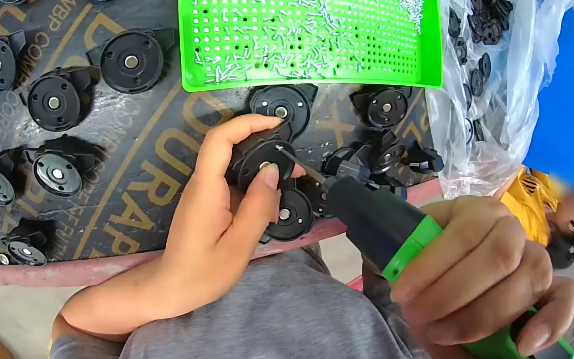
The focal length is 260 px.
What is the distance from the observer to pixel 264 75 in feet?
0.58

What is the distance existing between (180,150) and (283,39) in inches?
4.54

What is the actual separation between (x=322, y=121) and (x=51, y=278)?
30.7 cm

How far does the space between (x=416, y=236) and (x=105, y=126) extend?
0.670ft

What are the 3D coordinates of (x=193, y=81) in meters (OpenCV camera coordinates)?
(-0.062, -0.066, 0.157)

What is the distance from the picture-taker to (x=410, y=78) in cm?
23.6

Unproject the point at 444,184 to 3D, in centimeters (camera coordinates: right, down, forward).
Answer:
(23.1, 1.1, 32.5)

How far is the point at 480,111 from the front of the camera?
32.8cm

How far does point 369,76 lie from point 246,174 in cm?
14.6

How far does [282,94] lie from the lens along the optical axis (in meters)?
0.18

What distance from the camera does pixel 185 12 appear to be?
0.450 feet

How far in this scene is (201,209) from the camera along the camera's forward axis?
138 mm

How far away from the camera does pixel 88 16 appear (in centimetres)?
11.6

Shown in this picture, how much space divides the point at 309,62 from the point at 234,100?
2.59 inches

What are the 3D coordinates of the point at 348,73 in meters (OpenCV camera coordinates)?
(0.055, -0.089, 0.204)

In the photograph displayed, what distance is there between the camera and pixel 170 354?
145mm

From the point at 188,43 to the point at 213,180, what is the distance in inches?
3.78

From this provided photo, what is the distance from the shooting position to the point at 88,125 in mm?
146
